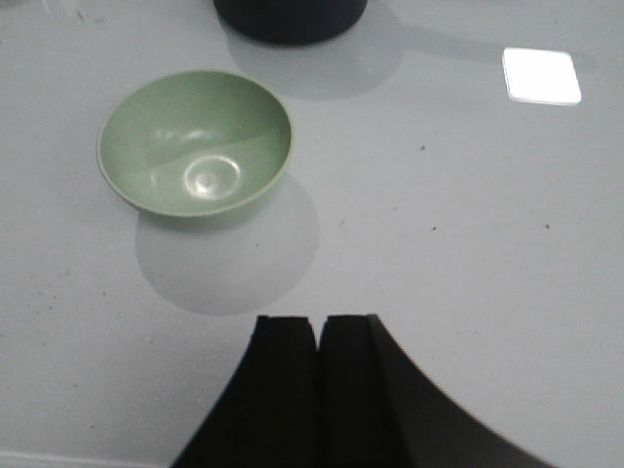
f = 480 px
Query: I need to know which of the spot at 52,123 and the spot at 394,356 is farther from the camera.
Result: the spot at 52,123
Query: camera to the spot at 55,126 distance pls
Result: 40.7 cm
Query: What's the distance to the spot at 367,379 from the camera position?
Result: 9.1 cm
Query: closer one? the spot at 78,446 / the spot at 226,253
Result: the spot at 78,446
